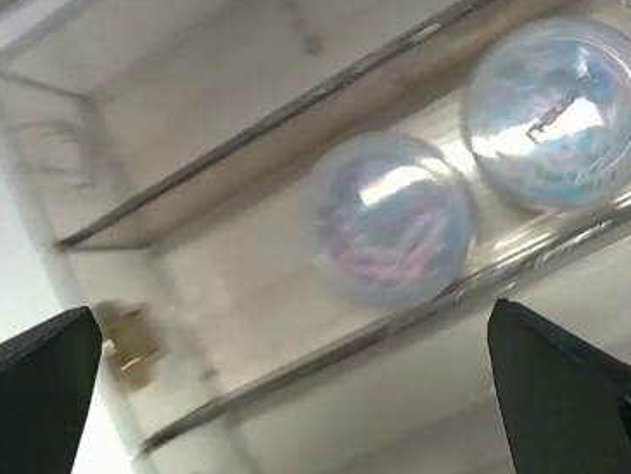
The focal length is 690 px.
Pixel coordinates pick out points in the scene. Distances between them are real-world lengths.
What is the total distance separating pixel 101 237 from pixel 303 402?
0.106 m

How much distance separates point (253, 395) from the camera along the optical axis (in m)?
0.290

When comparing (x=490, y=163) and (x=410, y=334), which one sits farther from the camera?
(x=410, y=334)

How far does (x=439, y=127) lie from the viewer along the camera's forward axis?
0.887 feet

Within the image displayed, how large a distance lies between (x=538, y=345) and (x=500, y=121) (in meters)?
0.112

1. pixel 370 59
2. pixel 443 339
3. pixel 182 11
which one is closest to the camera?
pixel 370 59

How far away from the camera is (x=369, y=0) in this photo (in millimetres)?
278

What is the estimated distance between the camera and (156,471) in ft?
0.813

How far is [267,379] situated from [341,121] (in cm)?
11.2

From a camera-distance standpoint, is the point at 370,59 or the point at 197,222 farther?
the point at 197,222

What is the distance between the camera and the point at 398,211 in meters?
0.220

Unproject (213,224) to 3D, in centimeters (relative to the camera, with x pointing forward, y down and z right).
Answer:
(29.6, -0.6, -4.4)

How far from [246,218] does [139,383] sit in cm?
8.0

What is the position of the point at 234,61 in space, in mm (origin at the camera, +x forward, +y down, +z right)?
(294, -76, -35)

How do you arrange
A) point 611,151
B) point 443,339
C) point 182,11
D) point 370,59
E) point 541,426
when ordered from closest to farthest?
point 541,426
point 611,151
point 370,59
point 443,339
point 182,11

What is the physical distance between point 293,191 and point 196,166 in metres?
0.056

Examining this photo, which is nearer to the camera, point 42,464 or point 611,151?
point 42,464

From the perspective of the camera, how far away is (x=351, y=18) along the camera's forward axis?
0.920ft

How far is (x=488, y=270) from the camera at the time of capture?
260 mm

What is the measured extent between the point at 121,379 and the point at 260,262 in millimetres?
74

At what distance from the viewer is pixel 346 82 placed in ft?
0.751

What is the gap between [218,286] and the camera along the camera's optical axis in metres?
0.296

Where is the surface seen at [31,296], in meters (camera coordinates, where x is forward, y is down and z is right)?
(0.323, 0.028, -0.134)
